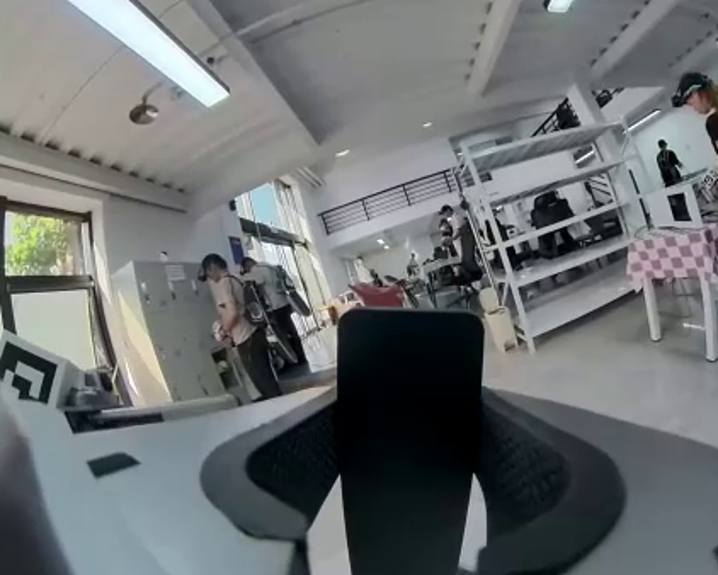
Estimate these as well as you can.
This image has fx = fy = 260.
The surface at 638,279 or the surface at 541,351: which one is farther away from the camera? the surface at 541,351
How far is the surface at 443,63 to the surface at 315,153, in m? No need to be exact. roughly 1.6 m
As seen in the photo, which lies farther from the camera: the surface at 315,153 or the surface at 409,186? the surface at 409,186
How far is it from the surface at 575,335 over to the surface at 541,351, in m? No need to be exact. roughly 0.4 m
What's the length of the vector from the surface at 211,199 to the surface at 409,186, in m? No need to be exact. roughly 3.5 m
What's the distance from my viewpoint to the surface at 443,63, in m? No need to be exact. roughly 1.9 m
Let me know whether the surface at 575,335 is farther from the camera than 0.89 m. yes
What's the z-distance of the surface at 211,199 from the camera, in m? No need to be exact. roughly 3.1 m
